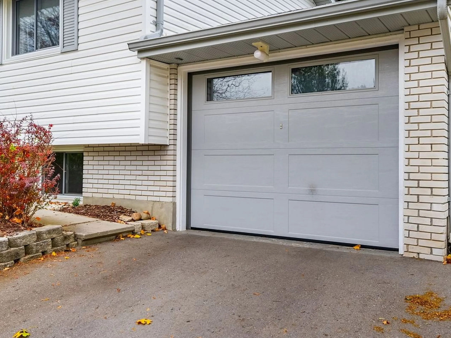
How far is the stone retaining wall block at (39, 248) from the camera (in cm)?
443.4
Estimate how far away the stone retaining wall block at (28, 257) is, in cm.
433.2
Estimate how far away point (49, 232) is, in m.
4.586
